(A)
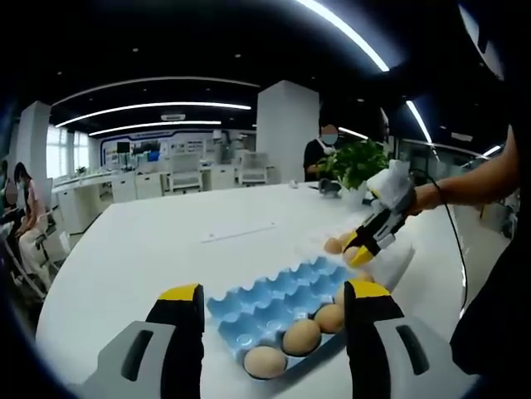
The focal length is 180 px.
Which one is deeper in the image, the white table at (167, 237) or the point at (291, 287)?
white table at (167, 237)
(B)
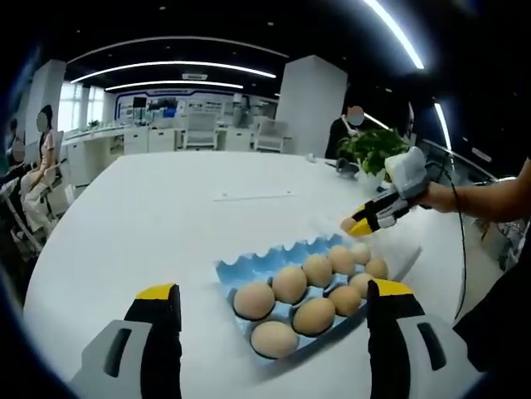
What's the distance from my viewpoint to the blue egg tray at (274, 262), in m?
0.245
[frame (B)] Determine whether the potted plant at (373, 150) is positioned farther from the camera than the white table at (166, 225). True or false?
true
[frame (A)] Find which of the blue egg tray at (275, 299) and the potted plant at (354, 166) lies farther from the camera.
potted plant
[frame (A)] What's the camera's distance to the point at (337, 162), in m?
0.816
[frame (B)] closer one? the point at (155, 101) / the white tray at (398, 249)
white tray at (398, 249)
